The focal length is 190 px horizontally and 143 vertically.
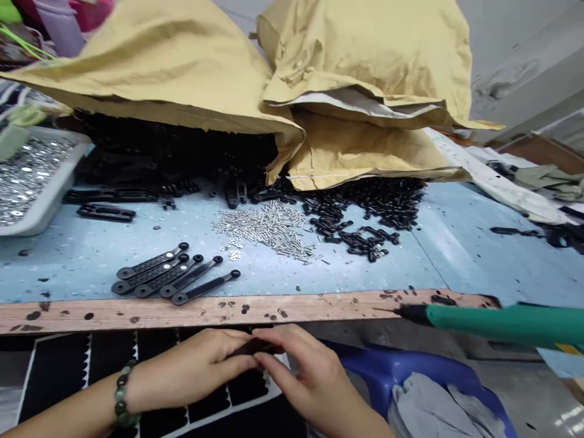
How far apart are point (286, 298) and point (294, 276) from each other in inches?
1.90

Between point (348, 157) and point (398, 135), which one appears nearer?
point (348, 157)

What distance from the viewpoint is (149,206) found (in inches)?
11.51

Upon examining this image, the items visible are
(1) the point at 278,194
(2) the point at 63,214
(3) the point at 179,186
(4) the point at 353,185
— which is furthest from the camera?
(4) the point at 353,185

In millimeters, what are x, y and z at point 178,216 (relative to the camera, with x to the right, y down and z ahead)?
(-202, -6, 308)

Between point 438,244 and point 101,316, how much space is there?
720 millimetres

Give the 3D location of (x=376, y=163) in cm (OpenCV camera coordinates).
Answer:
(19.4, -17.9, 51.3)

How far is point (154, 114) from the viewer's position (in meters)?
0.238

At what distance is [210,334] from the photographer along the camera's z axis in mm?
192

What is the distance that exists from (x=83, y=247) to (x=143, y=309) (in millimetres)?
143

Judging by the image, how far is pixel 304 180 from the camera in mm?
453

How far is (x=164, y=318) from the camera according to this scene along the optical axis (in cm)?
21.5

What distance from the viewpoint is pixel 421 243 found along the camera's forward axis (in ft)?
1.874

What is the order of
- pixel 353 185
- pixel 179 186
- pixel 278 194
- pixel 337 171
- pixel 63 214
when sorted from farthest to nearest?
pixel 353 185 → pixel 337 171 → pixel 278 194 → pixel 179 186 → pixel 63 214

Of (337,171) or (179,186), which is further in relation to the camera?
(337,171)

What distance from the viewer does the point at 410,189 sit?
0.655 m

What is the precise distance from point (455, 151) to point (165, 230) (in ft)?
4.869

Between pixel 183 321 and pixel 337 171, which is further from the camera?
pixel 337 171

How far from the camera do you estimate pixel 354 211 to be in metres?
0.547

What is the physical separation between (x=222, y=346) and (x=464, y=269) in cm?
61.1

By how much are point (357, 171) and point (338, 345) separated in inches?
28.76

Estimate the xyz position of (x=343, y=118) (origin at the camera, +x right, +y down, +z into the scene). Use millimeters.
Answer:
(120, -326, 508)

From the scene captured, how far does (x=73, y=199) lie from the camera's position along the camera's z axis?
0.223 meters
